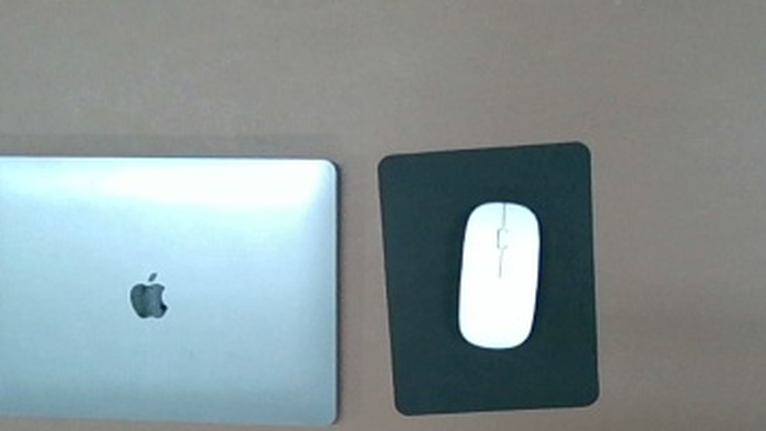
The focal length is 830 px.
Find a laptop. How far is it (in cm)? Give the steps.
Position in the image: (144, 289)
Endpoints: (146, 418), (148, 158)
Size in the image = sqrt((148 - 146)^2 + (418 - 158)^2) = 260 px
True size ≈ 21.0 cm
Depth = focal length * true size / size in the image = 830 * 21.0 / 260 = 67.0 cm
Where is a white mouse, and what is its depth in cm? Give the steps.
Position in the image: (500, 274)
Endpoints: (493, 348), (505, 204)
Size in the image = sqrt((505 - 493)^2 + (348 - 204)^2) = 144 px
True size ≈ 11.2 cm
Depth = focal length * true size / size in the image = 830 * 11.2 / 144 = 64.6 cm
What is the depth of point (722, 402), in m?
0.66
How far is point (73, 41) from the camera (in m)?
0.64
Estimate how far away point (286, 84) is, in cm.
63.8
